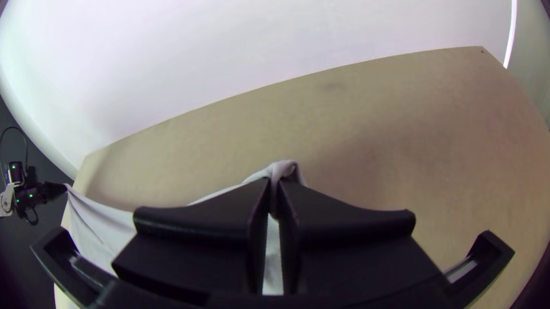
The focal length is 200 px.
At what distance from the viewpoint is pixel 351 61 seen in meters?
0.259

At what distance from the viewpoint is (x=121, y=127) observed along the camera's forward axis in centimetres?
38.8

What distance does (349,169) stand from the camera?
0.512 ft

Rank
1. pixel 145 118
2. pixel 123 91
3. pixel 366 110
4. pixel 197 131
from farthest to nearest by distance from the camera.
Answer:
pixel 145 118 → pixel 123 91 → pixel 197 131 → pixel 366 110

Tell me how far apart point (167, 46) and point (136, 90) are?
129mm

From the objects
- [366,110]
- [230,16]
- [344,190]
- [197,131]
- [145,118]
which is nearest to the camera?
[344,190]

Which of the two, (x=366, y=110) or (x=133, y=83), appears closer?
(x=366, y=110)

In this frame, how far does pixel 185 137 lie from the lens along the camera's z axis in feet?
0.910

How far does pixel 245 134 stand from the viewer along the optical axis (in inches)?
9.11

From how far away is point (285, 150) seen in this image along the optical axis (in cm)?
19.4

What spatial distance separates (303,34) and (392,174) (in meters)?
0.204

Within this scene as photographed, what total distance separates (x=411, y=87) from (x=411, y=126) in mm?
60

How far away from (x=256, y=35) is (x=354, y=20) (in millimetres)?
137

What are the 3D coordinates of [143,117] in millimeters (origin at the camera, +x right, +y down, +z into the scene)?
(-284, -28, 360)

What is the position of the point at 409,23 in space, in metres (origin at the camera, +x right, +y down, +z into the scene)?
(0.200, -0.158, 0.207)

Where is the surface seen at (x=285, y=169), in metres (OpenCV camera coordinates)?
(0.006, 0.021, 0.107)

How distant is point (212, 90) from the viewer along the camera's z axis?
0.310 metres

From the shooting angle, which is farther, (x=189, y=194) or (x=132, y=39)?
(x=132, y=39)

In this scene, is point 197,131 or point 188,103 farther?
point 188,103

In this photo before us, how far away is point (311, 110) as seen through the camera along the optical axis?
21.7cm

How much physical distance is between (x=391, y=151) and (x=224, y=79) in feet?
0.826

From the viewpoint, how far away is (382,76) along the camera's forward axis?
21.0 centimetres

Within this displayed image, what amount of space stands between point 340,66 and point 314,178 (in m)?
0.180
